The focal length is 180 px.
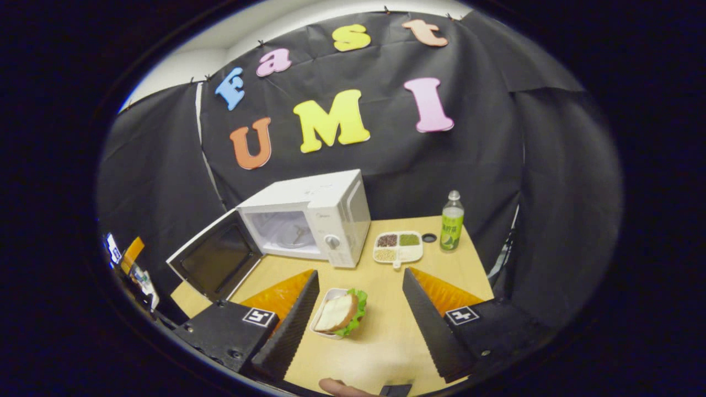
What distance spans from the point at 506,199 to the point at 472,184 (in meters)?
0.219

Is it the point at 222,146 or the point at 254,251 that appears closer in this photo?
the point at 254,251

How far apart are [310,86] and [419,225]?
881 mm

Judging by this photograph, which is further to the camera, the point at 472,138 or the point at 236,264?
the point at 472,138

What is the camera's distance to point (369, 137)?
720mm

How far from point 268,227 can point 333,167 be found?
0.426m

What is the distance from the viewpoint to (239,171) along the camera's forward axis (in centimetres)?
88.7

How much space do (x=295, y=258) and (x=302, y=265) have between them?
0.178 ft

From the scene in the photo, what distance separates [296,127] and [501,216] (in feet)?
3.768

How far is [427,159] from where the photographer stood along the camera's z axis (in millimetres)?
680

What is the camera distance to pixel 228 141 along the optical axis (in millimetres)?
798

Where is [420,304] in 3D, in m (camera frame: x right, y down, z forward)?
(0.043, 0.076, 0.092)

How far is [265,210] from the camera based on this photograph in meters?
0.503

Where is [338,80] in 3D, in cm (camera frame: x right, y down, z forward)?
(-7.6, -63.9, 63.5)

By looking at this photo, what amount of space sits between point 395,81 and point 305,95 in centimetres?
43.6

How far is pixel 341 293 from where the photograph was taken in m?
0.369

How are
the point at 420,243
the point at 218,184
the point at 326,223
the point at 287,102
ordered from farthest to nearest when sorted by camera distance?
the point at 218,184, the point at 287,102, the point at 420,243, the point at 326,223

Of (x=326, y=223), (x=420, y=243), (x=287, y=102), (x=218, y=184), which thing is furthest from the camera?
(x=218, y=184)

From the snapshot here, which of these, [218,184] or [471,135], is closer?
[471,135]

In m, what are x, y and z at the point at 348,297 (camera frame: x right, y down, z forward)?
(-0.011, 0.195, 0.278)

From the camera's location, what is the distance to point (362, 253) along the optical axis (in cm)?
57.0

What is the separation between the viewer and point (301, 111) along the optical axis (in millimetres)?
735

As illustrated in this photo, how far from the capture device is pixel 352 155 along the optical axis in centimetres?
76.9
